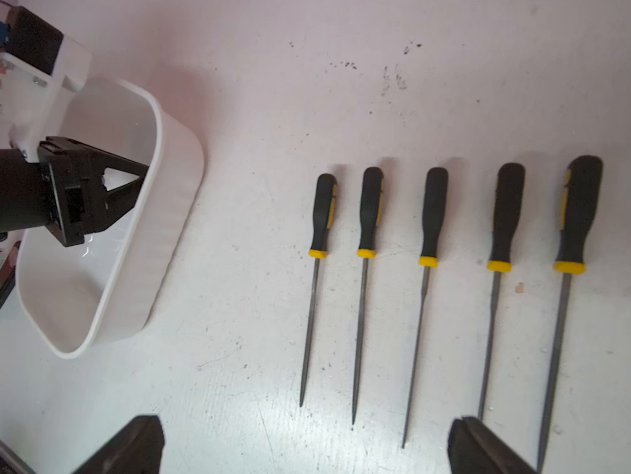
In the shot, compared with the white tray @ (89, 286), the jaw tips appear lower.
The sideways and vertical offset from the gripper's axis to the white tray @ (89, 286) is 0.28 m left and 0.12 m down.
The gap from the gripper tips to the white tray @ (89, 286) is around 0.40 m.
